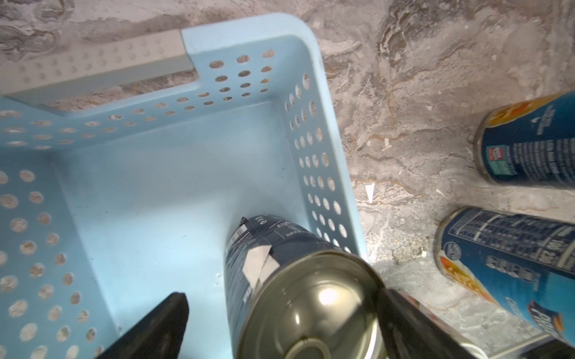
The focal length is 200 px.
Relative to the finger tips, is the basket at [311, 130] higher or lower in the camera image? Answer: In the camera image, the basket at [311, 130] appears higher than the finger tips.
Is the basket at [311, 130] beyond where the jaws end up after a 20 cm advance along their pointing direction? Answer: No
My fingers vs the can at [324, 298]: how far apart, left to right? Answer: Roughly 1.8 cm right.
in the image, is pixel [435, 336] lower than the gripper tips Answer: Yes.
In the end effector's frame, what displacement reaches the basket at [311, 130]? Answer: Go 1.9 cm right, 5.8 cm up and 7.0 cm forward.
